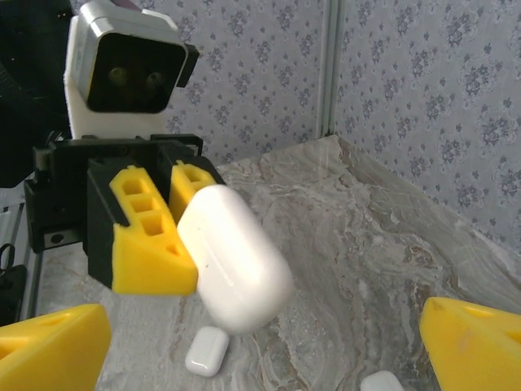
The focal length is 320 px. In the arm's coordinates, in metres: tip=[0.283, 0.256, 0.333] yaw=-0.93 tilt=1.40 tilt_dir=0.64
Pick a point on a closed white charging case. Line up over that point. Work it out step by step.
Closed white charging case: pixel (237, 257)
Going straight down, the gripper lands: below the picture
Offset right in the picture ~ -0.010 m
Offset up in the picture ~ 0.027 m
Picture right, in the arm's axes = (cos(yaw), sin(yaw)) = (cos(-0.93), sin(-0.93)) = (0.598, -0.802)
Picture up, in the arm's axes = (-sin(yaw), cos(yaw)) = (0.802, 0.598)
Move = offset right * picture right + offset up * picture up = -0.010 * (0.598, -0.802) + 0.027 * (0.802, 0.598) = (0.016, 0.024) m
Goal = tip + move = (0.283, 0.256) + (0.016, 0.024) = (0.299, 0.280) m
Distance to move = sqrt(0.016**2 + 0.024**2) = 0.029 m
Lined up before moving (within 0.02 m)? 0.029 >= 0.02, so no
